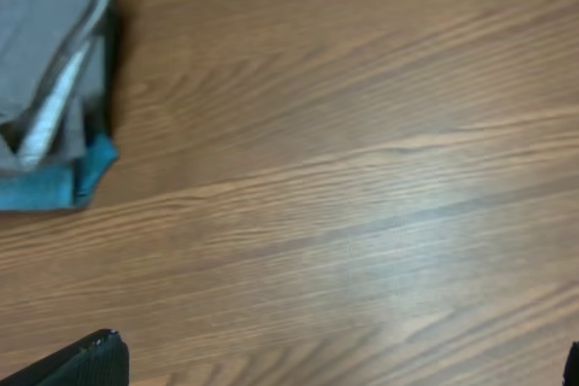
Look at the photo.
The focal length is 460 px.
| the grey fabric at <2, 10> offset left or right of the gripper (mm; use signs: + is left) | +276 |
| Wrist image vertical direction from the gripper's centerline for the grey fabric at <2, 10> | up |
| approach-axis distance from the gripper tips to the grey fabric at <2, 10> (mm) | 319 |
